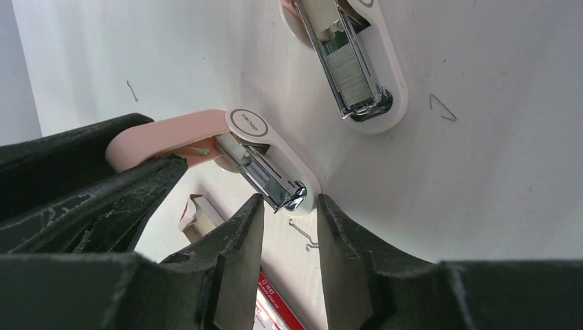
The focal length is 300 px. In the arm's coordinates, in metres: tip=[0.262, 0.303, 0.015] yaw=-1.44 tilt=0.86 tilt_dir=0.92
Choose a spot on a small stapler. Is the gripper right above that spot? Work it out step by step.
Small stapler: at (205, 135)
Where the gripper would land: (290, 199)
Gap right in the image ≈ -0.024 m
Gap up in the image ≈ 0.034 m
Image right, in the arm's axes = (cos(yaw), sin(yaw)) = (cos(-1.44), sin(-1.44)) = (0.130, -0.991)
Image up, in the arm's axes = (-sin(yaw), cos(yaw)) = (0.991, 0.130)
Move = gap right × image right + gap up × image up = -0.024 × (0.130, -0.991) + 0.034 × (0.991, 0.130) = (0.031, 0.028) m
Goal = tip + move = (0.262, 0.303) + (0.031, 0.028) = (0.293, 0.331) m
Length of the move = √(0.031² + 0.028²) = 0.042 m
Lined up (within 0.02 m)? 0.042 ≥ 0.02, so no
